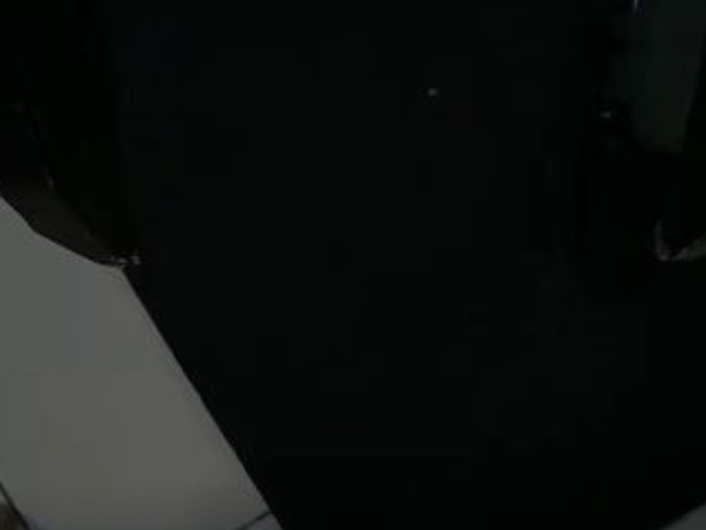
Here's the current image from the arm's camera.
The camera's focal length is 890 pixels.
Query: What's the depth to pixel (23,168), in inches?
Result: 3 inches.
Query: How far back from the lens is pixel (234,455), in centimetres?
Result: 66 centimetres.
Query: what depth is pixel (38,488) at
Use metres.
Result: 0.69 metres.
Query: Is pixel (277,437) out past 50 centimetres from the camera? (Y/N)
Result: Y.
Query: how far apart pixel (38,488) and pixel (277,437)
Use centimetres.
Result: 20 centimetres.
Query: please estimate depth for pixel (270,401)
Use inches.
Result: 26 inches.
